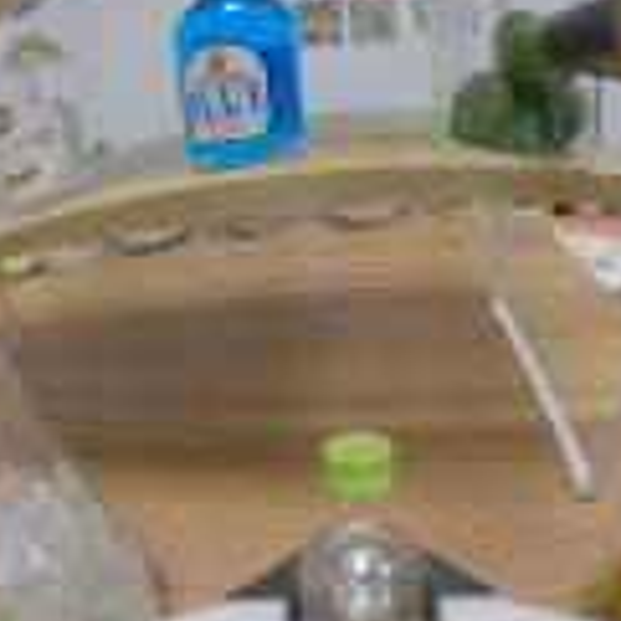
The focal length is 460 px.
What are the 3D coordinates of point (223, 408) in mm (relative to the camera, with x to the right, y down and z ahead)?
(-57, 62, 281)

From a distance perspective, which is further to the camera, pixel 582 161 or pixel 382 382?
pixel 382 382

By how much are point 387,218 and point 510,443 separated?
1.269 ft

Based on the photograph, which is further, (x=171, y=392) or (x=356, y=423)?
(x=171, y=392)

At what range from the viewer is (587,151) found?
0.111 m

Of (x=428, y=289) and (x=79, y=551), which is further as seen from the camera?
(x=428, y=289)

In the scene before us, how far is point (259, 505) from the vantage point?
20.9 cm

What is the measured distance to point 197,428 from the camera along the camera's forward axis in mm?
266

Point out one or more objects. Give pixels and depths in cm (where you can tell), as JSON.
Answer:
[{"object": "blue bottle", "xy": [238, 48], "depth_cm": 11.1}, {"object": "small clear bottle", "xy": [361, 582]}, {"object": "red label", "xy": [28, 120], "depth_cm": 12.6}, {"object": "clear glass", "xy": [2, 505]}, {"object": "wooden table", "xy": [289, 366], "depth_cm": 31.0}, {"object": "wire-framed wooden shelf", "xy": [289, 177]}]

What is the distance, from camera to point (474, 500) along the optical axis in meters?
0.193

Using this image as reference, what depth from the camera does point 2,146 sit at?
127 mm

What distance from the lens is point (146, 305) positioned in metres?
0.429

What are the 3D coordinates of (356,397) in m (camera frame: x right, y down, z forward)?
(0.028, 0.054, 0.274)

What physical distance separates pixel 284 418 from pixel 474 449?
113 mm

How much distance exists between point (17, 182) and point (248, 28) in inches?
3.90

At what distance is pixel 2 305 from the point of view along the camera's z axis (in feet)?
1.251

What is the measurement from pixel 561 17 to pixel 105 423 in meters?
0.318

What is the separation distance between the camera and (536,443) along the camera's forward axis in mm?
217
